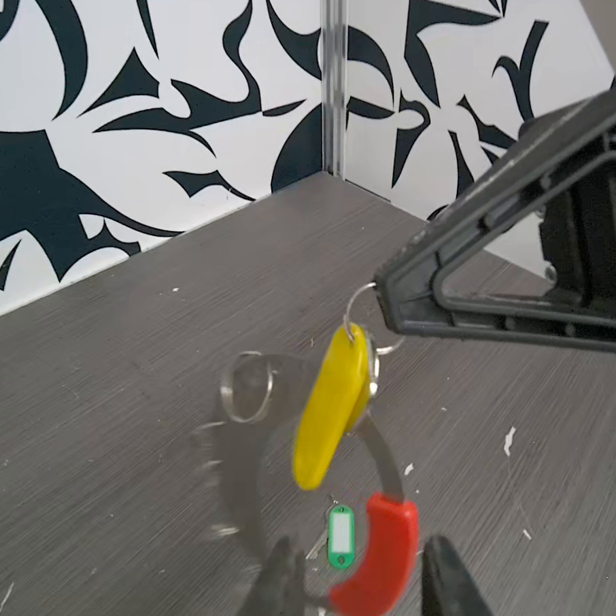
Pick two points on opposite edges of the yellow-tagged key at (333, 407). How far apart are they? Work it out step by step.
Actual size ≈ 1.6 cm
Endpoints: (308, 398), (360, 418)
Apparent size = √((360 − 308)² + (418 − 398)²) = 56 px
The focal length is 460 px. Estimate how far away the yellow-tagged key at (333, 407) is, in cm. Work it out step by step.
Depth = focal length × actual size / apparent size = 460 × 1.6 / 56 = 13.1 cm
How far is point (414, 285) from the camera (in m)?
0.116
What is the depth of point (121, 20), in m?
0.575
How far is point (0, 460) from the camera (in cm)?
42.9
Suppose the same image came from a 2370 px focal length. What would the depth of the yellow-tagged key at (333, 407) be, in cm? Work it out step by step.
Depth = focal length × actual size / apparent size = 2370 × 1.6 / 56 = 67.7 cm
